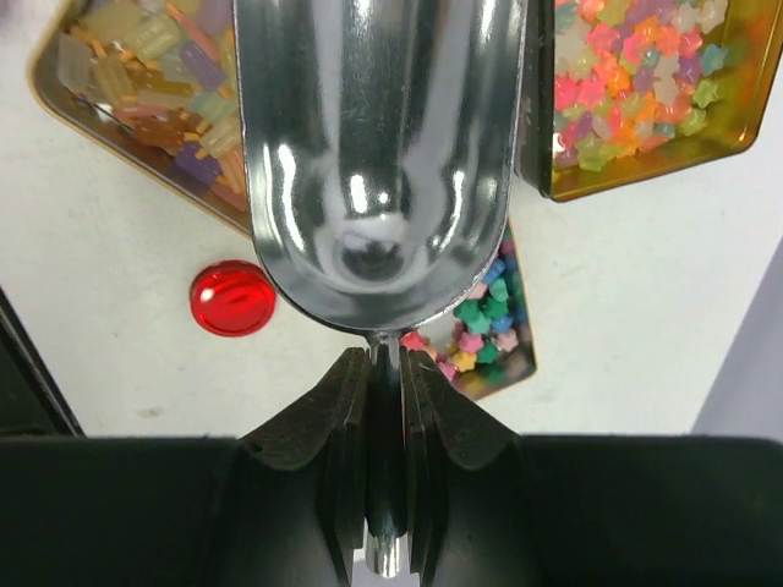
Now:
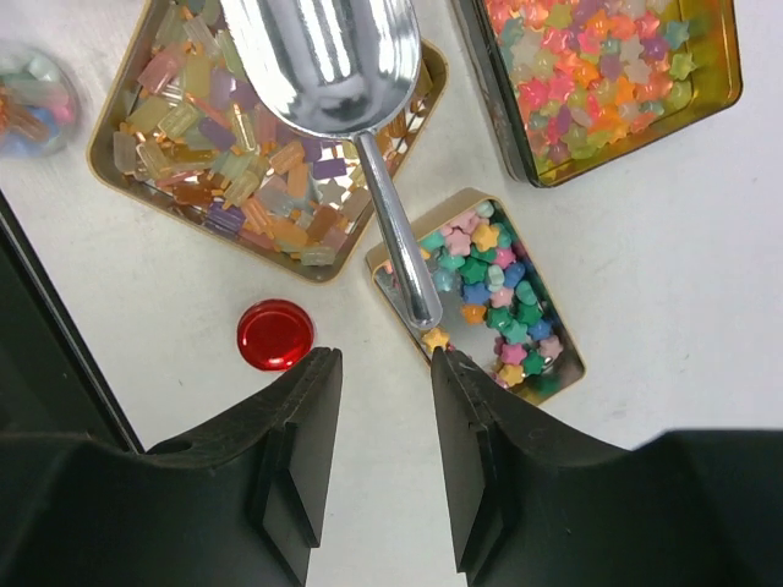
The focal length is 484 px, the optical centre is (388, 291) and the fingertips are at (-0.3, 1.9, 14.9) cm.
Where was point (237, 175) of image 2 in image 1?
[220, 120]
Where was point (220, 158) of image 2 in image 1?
[202, 96]
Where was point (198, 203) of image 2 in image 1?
[166, 145]
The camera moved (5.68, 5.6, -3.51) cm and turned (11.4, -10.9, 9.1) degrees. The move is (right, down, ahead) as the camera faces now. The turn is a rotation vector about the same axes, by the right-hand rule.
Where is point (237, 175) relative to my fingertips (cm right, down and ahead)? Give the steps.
Same point in image 1: (220, 120)
Lens distortion: small
With the camera's turn undone = (220, 120) rotated by (-11.4, 10.9, -9.1) degrees = (307, 247)
Disparity in y = 247 − 175 = 72 px
Pixels from centre = 247 − 291 = -44 px
Depth = (focal length × move down − pixels from centre × move ahead) / disparity = (484 × 5.6 − (-44) × (-3.51)) / 72 = (2710.4 − 154.44) / 72 = 2555.96 / 72 = 35.5 cm
Right of the camera = (x − centre x) × depth / focal length = (237 − 388) × 35.5 / 484 = -11.1 cm
Down from the camera = (y − centre y) × depth / focal length = (175 − 291) × 35.5 / 484 = -8.5 cm
Offset = (right, down, depth) − fingertips = (-11.1, -8.5, 35.5) − (-0.3, 1.9, 14.9) = (-10.8, -10.4, 20.6) cm
Would closing now pinch that exact spot? no
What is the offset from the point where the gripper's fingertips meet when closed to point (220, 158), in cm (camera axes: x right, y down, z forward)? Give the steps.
Same point in image 1: (202, 96)
Lens distortion: small
With the camera's turn undone = (202, 96) rotated by (-11.4, 10.9, -9.1) degrees = (290, 229)
Disparity in y = 229 − 158 = 71 px
Pixels from centre = 229 − 291 = -62 px
Depth = (focal length × move down − pixels from centre × move ahead) / disparity = (484 × 5.6 − (-62) × (-3.51)) / 71 = (2710.4 − 217.62) / 71 = 2492.78 / 71 = 35.1 cm
Right of the camera ≈ -12.3 cm
Down from the camera ≈ -9.8 cm
Offset = (right, down, depth) − fingertips = (-12.3, -9.8, 35.1) − (-0.3, 1.9, 14.9) = (-12.0, -11.7, 20.2) cm
Would closing now pinch that exact spot? no
